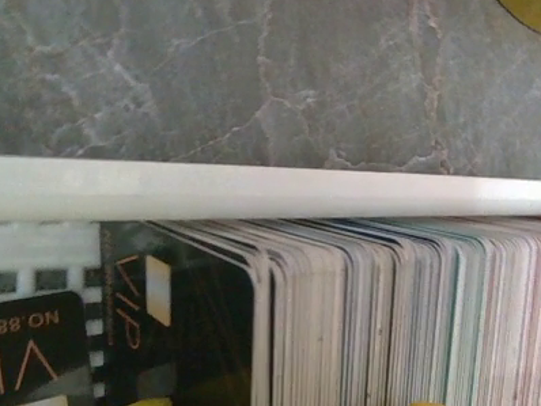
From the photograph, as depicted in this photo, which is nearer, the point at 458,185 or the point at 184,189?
the point at 184,189

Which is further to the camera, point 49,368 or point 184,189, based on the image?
point 49,368

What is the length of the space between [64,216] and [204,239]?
20 millimetres

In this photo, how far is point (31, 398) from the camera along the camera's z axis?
108mm

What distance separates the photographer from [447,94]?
16.2 cm

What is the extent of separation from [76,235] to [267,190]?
4.7cm

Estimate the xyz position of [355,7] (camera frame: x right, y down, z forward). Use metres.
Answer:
(0.022, -0.051, 0.141)

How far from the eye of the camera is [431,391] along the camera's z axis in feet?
0.301

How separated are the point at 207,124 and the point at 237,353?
2.58 inches

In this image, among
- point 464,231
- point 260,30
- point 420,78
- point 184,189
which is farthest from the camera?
point 420,78

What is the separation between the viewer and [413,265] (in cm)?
8.6

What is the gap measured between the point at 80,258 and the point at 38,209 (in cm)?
4.3

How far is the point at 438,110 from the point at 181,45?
0.082m

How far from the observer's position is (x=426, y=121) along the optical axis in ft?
0.521

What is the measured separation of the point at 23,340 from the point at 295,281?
64 mm

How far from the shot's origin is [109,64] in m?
0.113

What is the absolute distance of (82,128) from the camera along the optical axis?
0.112m

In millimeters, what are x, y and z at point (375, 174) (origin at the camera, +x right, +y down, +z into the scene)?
(20, -5, 99)

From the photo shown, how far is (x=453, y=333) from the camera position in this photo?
0.304 ft

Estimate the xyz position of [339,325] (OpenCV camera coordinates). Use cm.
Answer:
(1.0, 1.8, 7.9)

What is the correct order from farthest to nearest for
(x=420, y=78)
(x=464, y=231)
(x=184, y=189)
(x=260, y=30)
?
(x=420, y=78) → (x=260, y=30) → (x=464, y=231) → (x=184, y=189)

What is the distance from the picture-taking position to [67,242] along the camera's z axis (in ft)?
0.365

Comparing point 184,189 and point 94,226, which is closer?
point 184,189
